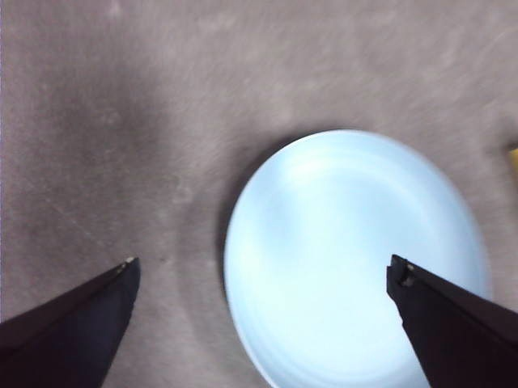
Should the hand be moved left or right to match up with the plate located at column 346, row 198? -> Right
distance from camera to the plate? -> 0.289 m
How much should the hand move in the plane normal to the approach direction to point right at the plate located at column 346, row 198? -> Right by 0.064 m, then down by 0.033 m
